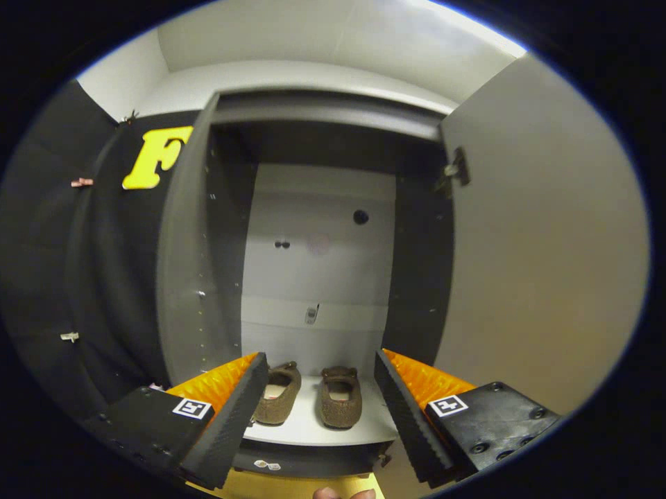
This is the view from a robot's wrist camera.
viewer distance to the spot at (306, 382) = 0.418 m.
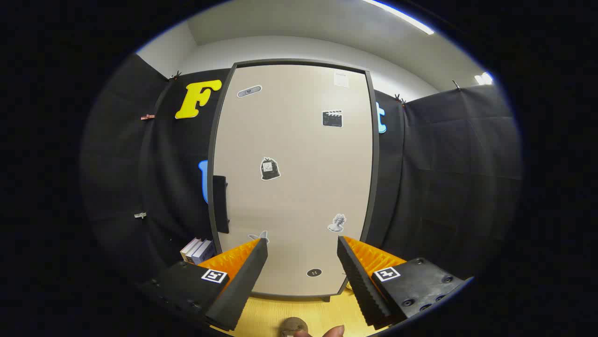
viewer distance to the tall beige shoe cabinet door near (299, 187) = 0.295 m.
